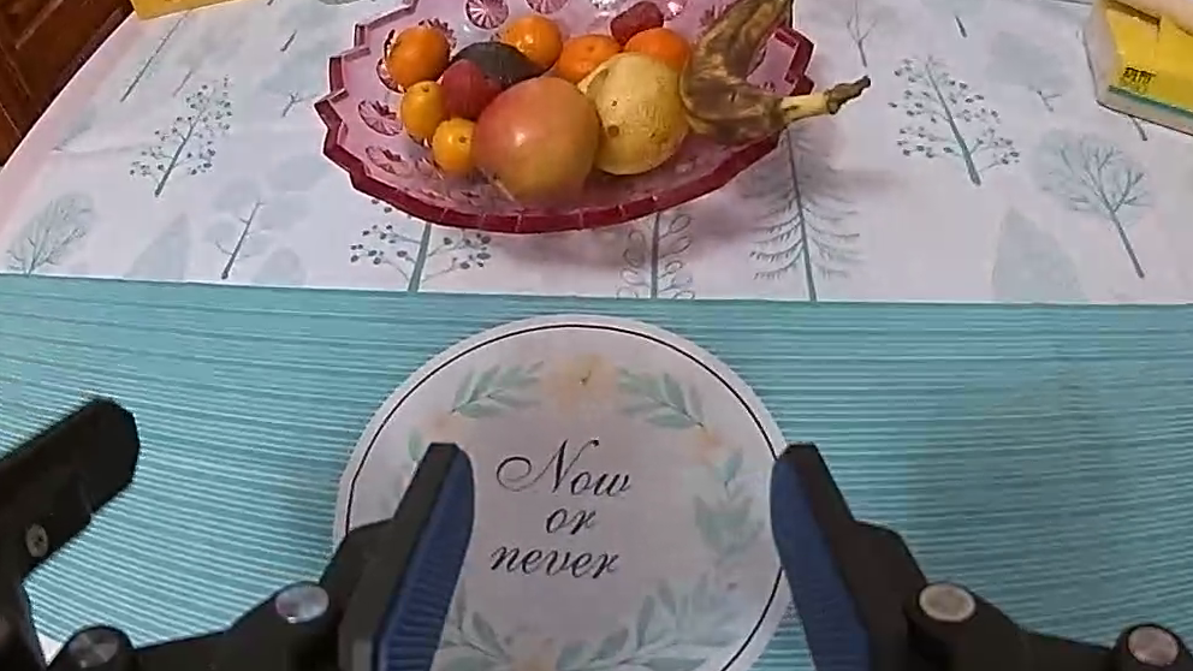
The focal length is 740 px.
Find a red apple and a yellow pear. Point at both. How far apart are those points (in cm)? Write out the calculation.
Red apple: pixel (538, 136), depth ≈ 34.7 cm
Yellow pear: pixel (640, 112), depth ≈ 36.7 cm
Offset across the image ≈ 5.2 cm
Depth offset = 36.7 - 34.7 = 2.0 cm
Total distance = √(offset across the image² + depth offset²) = √(5.2² + 2.0²) = 5.6 cm
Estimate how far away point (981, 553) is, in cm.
27.3
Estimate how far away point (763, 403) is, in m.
0.329
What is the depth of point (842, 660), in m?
0.080
